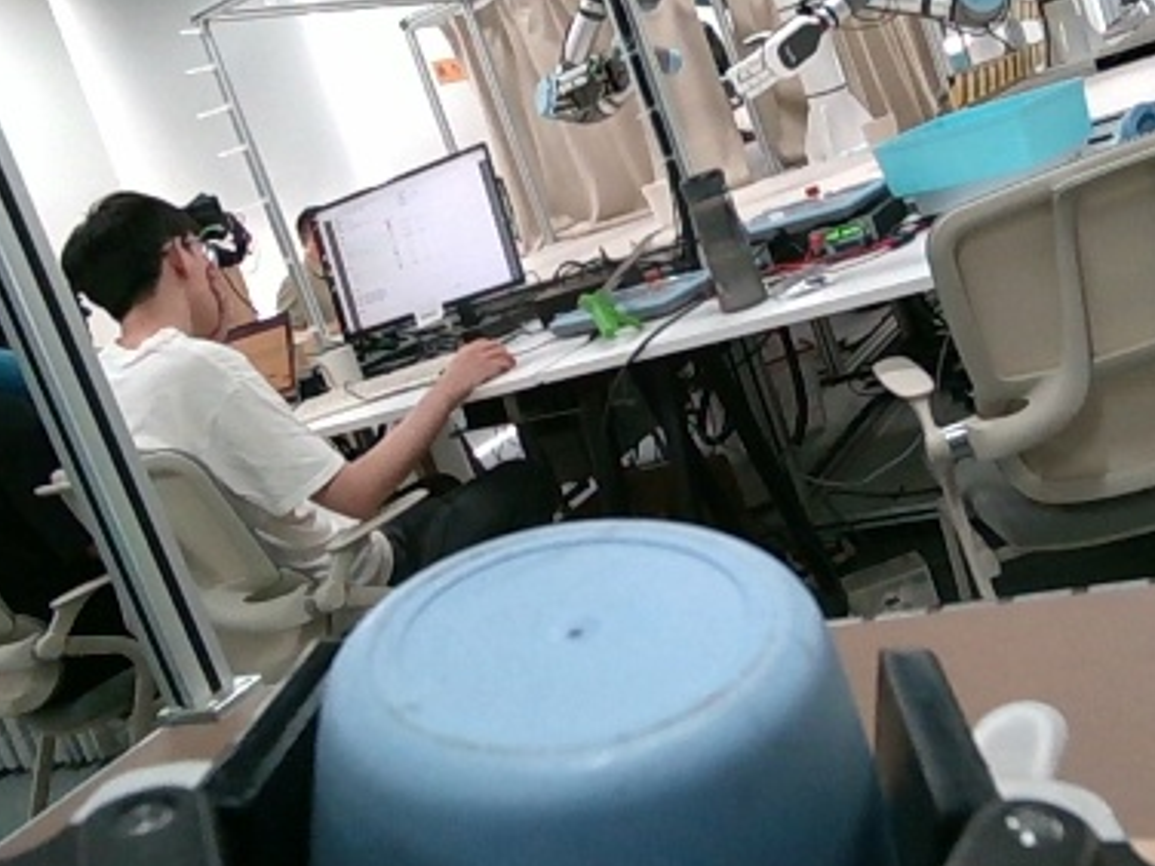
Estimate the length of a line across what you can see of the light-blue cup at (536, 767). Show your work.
Actual size: about 5.7 cm
Opposite edges: (317, 767), (873, 767)
Size in the image = 873 - 317 = 556 px
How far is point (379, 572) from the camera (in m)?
1.93
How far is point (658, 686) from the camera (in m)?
0.12
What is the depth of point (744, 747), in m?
0.11
